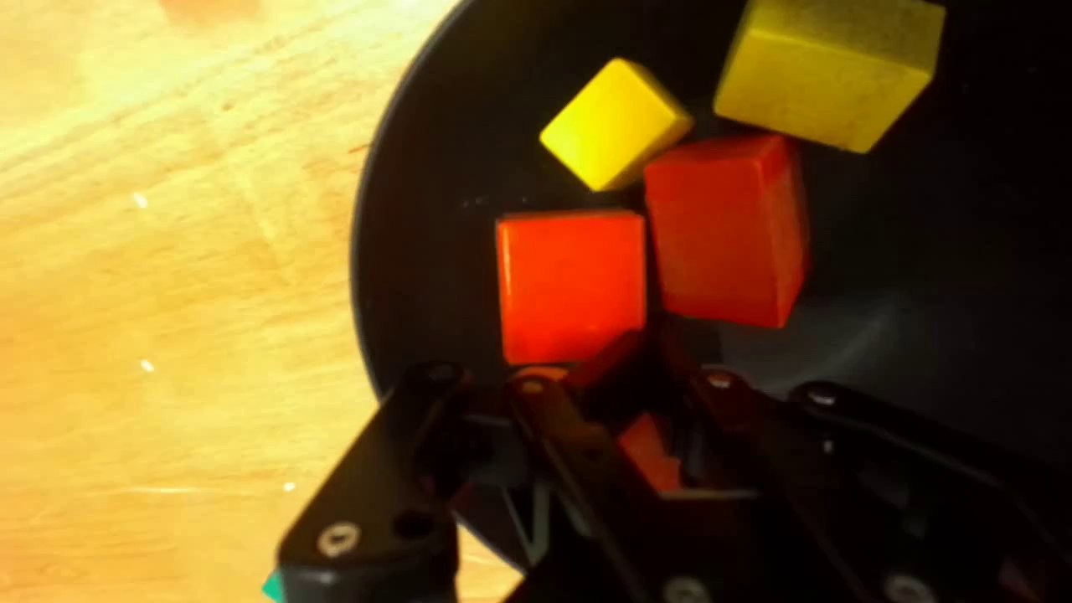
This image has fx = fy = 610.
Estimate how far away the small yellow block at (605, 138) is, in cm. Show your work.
Physical size ≈ 2.7 cm
Edges: (572, 172), (660, 85)
Size in the image = √((660 - 572)² + (172 - 85)²) = 124 px
Distance = focal length · physical size / size in the image = 610 · 2.7 / 124 = 13.3 cm
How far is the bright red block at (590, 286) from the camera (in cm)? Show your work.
Physical size ≈ 3.5 cm
Edges: (499, 290), (645, 284)
Size in the image = √((645 - 499)² + (290 - 284)²) = 146 px
Distance = focal length · physical size / size in the image = 610 · 3.5 / 146 = 14.6 cm
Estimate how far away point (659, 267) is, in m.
0.155
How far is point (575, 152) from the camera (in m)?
0.142
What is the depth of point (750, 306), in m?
0.146
